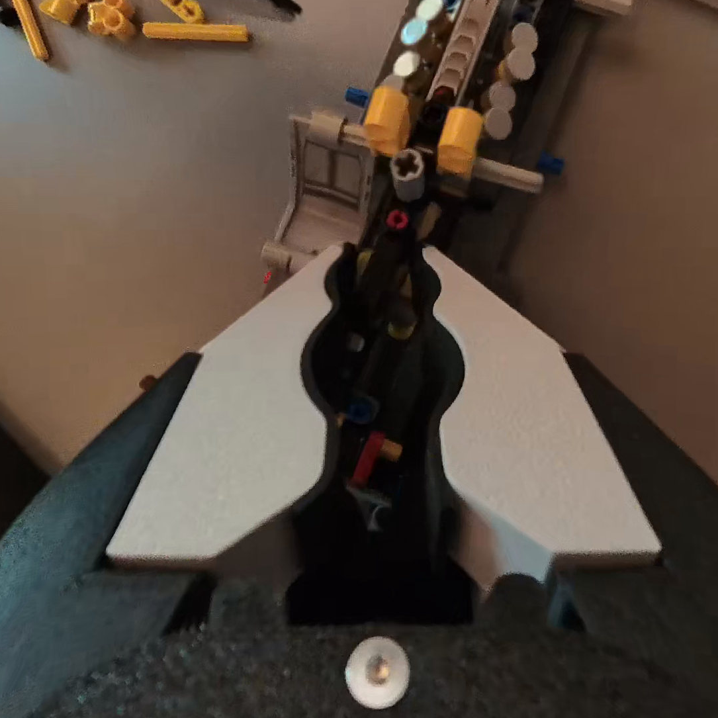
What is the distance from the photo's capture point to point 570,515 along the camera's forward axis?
6.9cm

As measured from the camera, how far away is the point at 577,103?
0.156m

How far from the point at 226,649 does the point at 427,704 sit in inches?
0.77

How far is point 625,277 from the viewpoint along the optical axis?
155 mm

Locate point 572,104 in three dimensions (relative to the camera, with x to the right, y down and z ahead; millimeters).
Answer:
(68, -81, 157)

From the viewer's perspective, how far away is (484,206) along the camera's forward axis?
0.146 m

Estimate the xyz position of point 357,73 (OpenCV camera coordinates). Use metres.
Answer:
(0.000, -0.098, 0.171)

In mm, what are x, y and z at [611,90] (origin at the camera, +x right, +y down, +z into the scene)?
(79, -85, 154)

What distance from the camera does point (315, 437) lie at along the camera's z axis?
81 mm

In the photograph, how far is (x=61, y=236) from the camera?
0.196m

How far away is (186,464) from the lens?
7.8cm

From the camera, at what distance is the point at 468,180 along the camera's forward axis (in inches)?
5.19

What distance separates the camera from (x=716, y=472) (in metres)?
0.151
